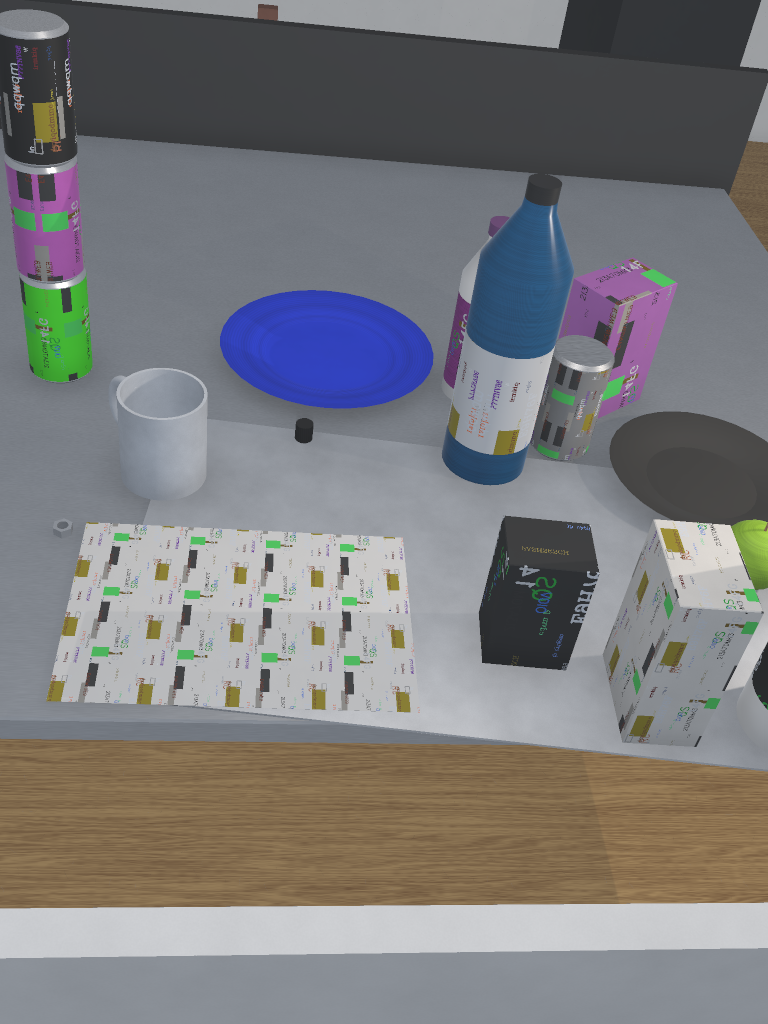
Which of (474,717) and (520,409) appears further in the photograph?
(520,409)

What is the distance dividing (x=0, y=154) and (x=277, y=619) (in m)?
0.980

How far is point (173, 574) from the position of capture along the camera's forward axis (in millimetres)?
971

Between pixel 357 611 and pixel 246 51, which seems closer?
pixel 357 611

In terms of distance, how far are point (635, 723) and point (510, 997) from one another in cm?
43.8

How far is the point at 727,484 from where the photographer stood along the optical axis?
3.812 ft

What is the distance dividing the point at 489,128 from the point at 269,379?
0.717 metres

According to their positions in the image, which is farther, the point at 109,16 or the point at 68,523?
the point at 109,16

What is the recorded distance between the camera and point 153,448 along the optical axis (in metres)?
1.002

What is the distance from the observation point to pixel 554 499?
1.115 meters

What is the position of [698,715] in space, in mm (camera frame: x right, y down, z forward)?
(251, 162, 865)

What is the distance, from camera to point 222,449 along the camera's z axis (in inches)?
43.80

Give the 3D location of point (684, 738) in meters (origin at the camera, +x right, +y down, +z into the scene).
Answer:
(0.245, 0.185, 0.885)

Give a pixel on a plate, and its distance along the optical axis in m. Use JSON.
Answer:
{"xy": [326, 349], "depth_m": 1.272}

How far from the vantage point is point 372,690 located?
898mm

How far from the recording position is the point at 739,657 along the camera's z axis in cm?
82.0

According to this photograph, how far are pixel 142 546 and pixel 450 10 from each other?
12.025 feet

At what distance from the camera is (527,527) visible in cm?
89.3

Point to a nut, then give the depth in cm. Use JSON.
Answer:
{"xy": [60, 525], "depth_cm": 99.9}
